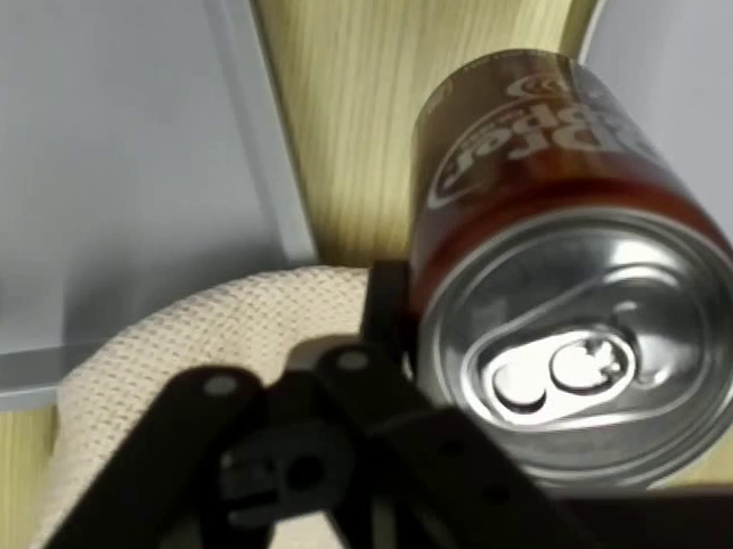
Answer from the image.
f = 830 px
The depth of pixel 636,99 is 29.5 cm.
The distance from the camera to pixel 218,186 is 32.6 cm.
In camera coordinates, pixel 18,416 has a depth of 40.2 cm.
Weighing pixel 440,478 against pixel 237,179 for camera distance, the nearer is pixel 440,478.
The range from the camera to pixel 161,368 is 31.6 cm.
The depth of pixel 222,335 is 32.0 cm.
Measured point to point, pixel 636,99 and pixel 18,416 are 31.0 cm apart.
